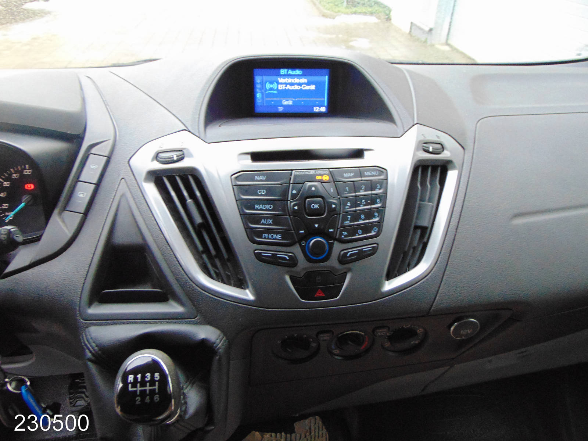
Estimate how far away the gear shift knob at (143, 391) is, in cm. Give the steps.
Opposite edges: (148, 349), (148, 424)
True size ≈ 7.4 cm
Size in the image = 424 - 349 = 75 px
Focal length ≈ 420 px
Distance = focal length × true size / size in the image = 420 × 7.4 / 75 = 41.4 cm
